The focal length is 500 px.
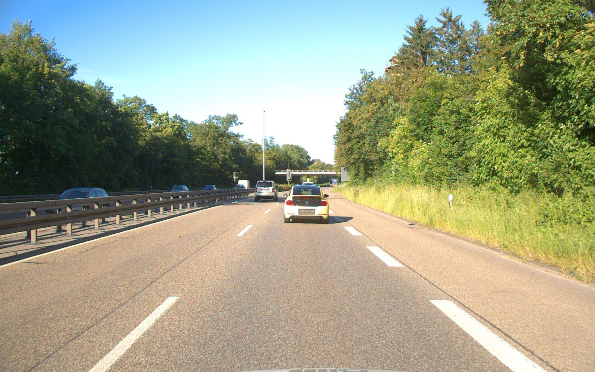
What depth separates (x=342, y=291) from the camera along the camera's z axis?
713cm

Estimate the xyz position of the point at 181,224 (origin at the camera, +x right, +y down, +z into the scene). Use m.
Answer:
(-4.33, 1.43, 17.92)

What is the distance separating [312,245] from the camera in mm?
12573

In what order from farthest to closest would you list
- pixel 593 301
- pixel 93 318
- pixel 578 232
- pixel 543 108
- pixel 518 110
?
pixel 518 110 → pixel 543 108 → pixel 578 232 → pixel 593 301 → pixel 93 318

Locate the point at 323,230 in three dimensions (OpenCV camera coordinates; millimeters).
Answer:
(709, 1502, 16466)

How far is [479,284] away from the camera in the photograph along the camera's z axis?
791cm

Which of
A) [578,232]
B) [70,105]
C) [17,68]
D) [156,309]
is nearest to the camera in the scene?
[156,309]

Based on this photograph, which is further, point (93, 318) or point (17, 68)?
point (17, 68)

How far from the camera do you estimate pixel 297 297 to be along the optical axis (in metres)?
6.84

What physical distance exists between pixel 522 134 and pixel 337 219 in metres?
8.01

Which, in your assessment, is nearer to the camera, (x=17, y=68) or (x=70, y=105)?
(x=17, y=68)

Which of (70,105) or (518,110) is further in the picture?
(70,105)

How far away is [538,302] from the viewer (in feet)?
22.0

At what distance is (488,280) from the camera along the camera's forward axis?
8.22 m

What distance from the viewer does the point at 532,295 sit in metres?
7.16

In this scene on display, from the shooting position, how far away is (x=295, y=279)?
818 cm

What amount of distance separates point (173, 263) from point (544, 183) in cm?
1034

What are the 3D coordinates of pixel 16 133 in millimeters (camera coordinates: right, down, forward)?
(-22954, -3786, 40246)

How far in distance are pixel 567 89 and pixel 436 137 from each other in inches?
558

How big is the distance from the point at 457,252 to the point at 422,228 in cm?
684

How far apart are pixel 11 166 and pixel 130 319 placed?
42.9 meters

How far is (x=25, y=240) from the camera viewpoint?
14574 millimetres

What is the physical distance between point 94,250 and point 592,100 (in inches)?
514
